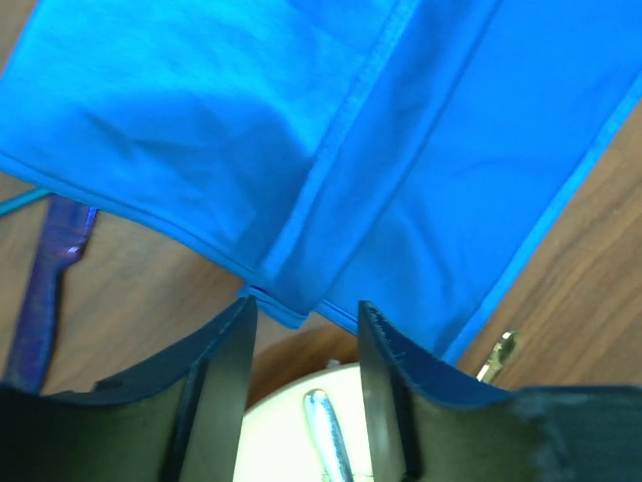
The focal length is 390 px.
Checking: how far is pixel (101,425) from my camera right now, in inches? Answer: About 2 in from the camera.
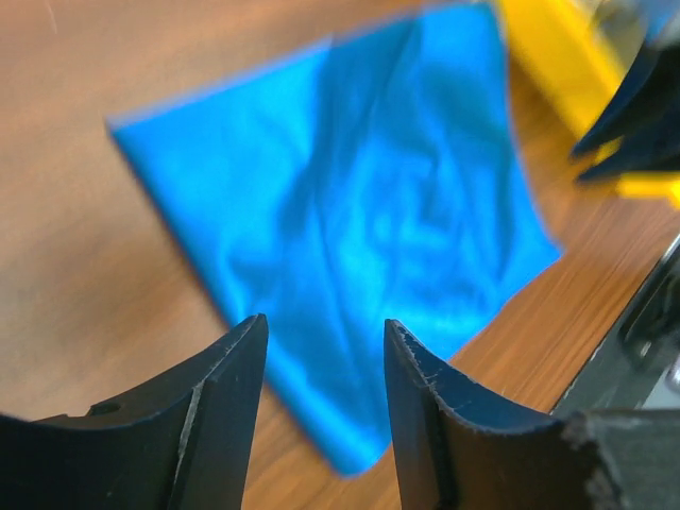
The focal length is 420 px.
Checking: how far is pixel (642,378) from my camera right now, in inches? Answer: About 20 in from the camera.
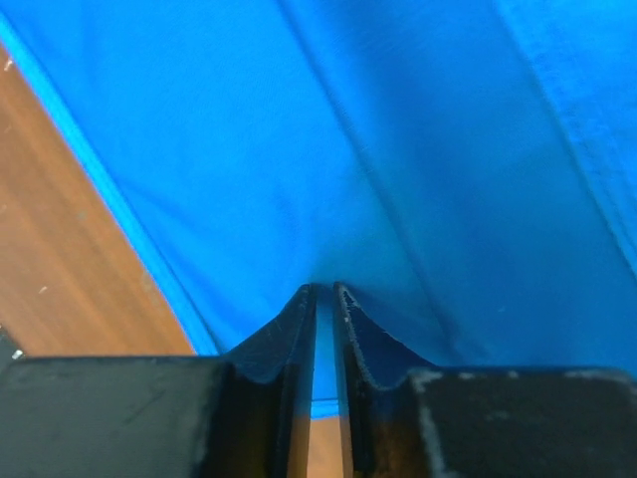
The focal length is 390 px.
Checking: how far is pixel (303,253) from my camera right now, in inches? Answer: About 6 in from the camera.
